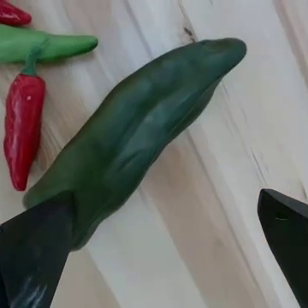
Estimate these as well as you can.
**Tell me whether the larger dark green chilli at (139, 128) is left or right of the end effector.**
Left

